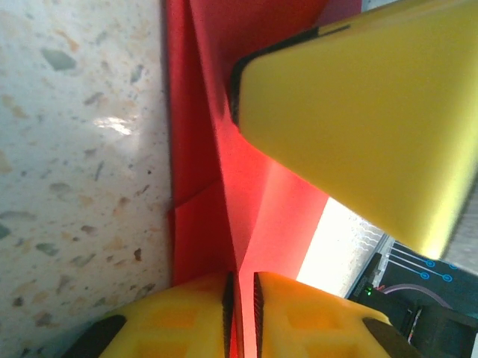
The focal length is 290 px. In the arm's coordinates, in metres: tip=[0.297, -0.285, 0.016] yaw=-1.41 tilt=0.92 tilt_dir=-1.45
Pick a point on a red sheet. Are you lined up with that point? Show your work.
Red sheet: at (246, 215)
Spot straight below the gripper: (235, 280)
Offset right in the picture ≈ 0.010 m
Offset up in the picture ≈ 0.019 m
Picture right, in the arm's axes = (cos(yaw), sin(yaw)) = (cos(-1.41), sin(-1.41)) = (0.160, -0.987)
Picture up, in the arm's axes = (-sin(yaw), cos(yaw)) = (0.987, 0.160)
Move = offset right × picture right + offset up × picture up = 0.010 × (0.160, -0.987) + 0.019 × (0.987, 0.160) = (0.020, -0.007) m
Target = tip + move = (0.297, -0.285) + (0.020, -0.007) = (0.317, -0.292) m
Distance to move = √(0.020² + (-0.007)²) = 0.021 m
Lined up (within 0.02 m)? 0.021 ≥ 0.02, so no
